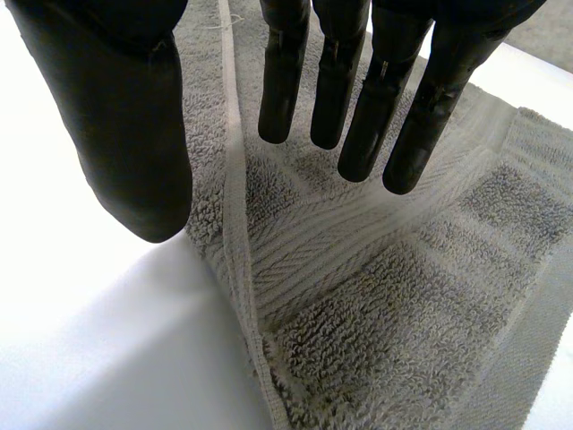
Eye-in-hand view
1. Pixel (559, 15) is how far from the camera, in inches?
22.8 inches.
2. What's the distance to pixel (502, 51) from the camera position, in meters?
Approximately 0.576 meters.
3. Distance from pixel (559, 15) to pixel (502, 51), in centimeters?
11.0 centimeters or so.
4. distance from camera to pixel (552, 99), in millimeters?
About 446 millimeters from the camera.
